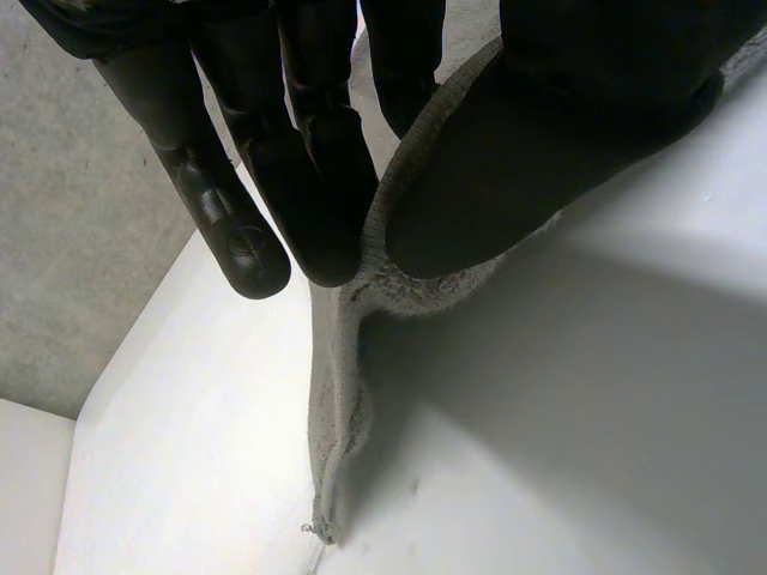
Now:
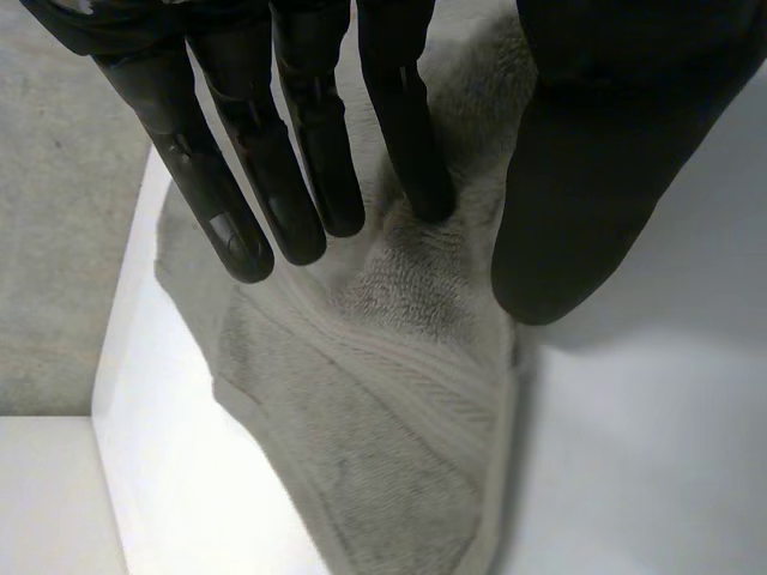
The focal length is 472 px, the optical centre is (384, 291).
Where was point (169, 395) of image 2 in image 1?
[160, 434]
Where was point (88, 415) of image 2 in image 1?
[74, 419]
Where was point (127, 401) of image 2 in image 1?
[116, 422]
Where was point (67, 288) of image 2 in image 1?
[102, 290]
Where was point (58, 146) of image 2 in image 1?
[144, 163]
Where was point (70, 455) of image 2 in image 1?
[40, 458]
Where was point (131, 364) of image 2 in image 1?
[133, 385]
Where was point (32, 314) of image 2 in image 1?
[62, 306]
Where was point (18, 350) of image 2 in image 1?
[35, 336]
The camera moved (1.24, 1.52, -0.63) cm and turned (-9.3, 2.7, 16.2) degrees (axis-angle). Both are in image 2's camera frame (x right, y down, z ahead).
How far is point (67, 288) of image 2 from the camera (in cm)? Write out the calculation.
In image 1: (102, 290)
Lens distortion: small
Without the rotation = (102, 290) rotated by (9.3, -2.7, -16.2) degrees = (72, 297)
Shift in y = 297 - 288 = 9 px, too small to triangulate
Estimated depth ≈ 62.1 cm
